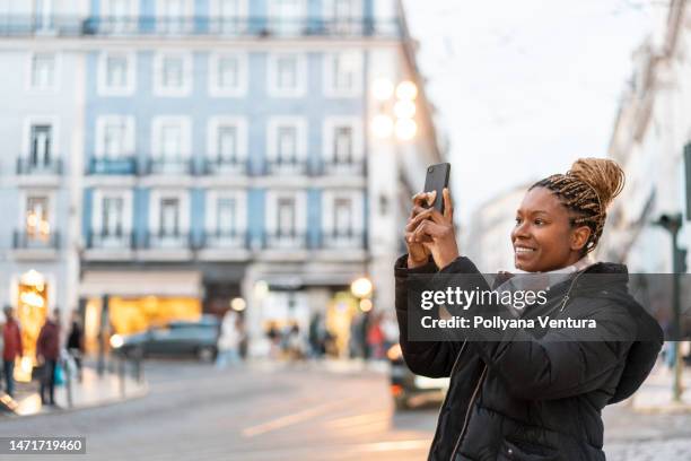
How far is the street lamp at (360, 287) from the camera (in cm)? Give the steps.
Opposite edges: (350, 287), (373, 287)
Real size ≈ 30.4 cm
Size in pixels = 373 − 350 = 23 px
Focal length ≈ 1120 px
Distance = focal length × real size ÷ size in pixels = 1120 × 30.4 ÷ 23 = 1480.3 cm
